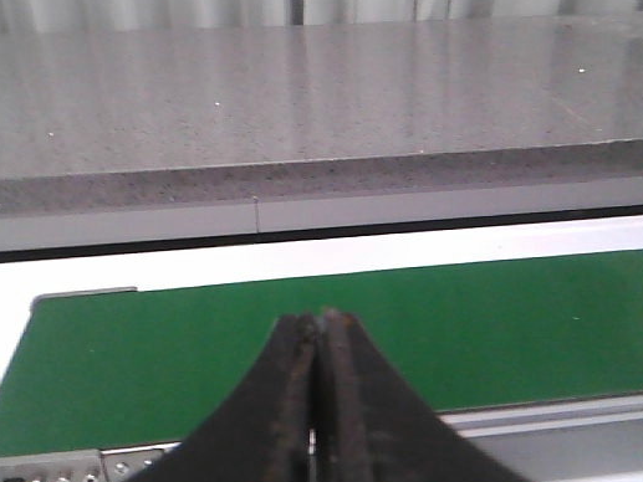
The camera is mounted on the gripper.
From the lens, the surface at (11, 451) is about 0.35 m away.
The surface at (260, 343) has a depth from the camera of 0.42 m.
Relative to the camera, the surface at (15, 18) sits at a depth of 1.07 m.
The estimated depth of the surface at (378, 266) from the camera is 0.62 m.
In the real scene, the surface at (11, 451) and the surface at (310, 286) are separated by 0.22 m, point to point.
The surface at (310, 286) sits 0.48 m from the camera.
